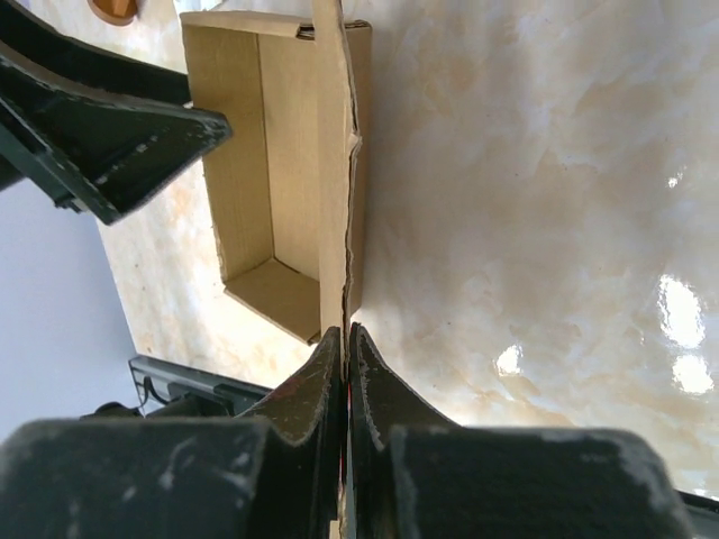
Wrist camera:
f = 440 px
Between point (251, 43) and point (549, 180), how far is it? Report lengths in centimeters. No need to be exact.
Straight line: 19 cm.
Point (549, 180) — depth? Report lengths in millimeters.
Looks like 199 mm.
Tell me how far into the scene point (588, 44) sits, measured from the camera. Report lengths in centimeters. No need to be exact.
Point (588, 44) sits about 17 cm away.
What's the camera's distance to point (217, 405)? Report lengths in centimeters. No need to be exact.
About 54 cm.
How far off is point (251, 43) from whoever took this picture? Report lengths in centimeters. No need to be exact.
Estimated at 26 cm.
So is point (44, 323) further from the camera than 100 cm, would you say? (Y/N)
N
